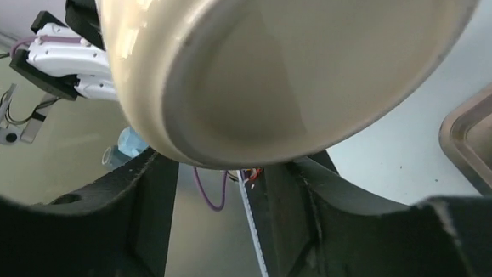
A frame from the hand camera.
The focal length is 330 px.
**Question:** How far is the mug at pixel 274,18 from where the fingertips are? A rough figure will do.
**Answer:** 89mm

